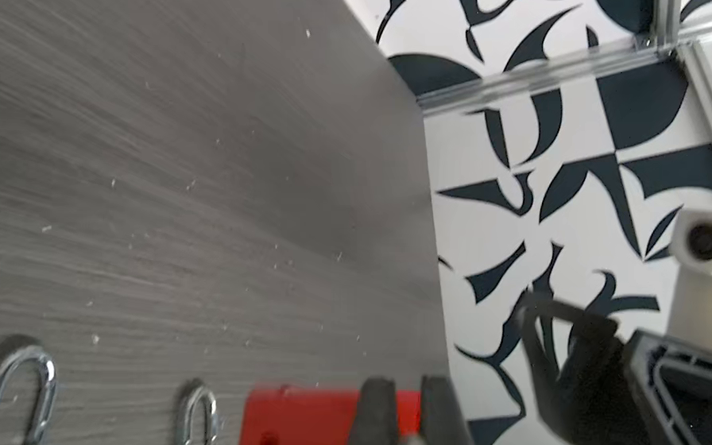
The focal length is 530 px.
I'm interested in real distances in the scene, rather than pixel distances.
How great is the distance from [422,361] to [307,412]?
0.553 m

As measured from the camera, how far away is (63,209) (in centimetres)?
26.6

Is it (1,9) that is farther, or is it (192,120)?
(192,120)

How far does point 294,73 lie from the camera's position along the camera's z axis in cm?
49.8

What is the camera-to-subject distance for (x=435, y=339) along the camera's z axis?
751mm

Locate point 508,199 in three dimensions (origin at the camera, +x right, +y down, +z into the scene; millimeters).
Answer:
(255, -39, 869)

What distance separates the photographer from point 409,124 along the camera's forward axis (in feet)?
2.682

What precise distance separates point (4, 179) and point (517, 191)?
75.1cm

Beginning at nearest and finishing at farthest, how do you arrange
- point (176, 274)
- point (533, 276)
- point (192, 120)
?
point (176, 274), point (192, 120), point (533, 276)

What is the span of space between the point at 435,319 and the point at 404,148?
22.5cm

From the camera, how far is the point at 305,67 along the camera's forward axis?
522 mm

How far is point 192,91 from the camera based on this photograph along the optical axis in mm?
360

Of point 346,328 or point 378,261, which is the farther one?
point 378,261

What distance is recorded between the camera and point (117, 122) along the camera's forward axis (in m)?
0.299

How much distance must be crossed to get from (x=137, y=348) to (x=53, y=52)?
0.145m

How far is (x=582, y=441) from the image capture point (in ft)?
0.965

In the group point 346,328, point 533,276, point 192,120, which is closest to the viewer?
point 192,120

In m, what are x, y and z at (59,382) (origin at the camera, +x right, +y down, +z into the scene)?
(-0.125, 0.060, 0.258)

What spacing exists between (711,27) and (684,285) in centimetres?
67.2

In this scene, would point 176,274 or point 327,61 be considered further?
point 327,61

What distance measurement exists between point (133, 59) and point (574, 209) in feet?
2.289

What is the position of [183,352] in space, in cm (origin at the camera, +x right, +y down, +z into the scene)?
(-9.4, 6.4, 32.8)

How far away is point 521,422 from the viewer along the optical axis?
0.791 meters
